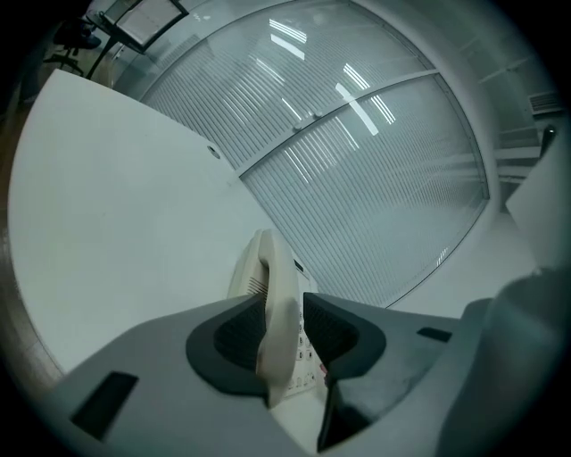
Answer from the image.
Could you estimate how far the point at 356,262 is from the camera, in inches? 25.6 in
Could you estimate how far the point at 194,252 is from the camera, in inches? 6.7 in
Need depth of the point at 308,214 from the camera. Use inches. 24.0 in
Where along the depth axis is the point at 252,235, counting from the camera, in inches? 14.5 in
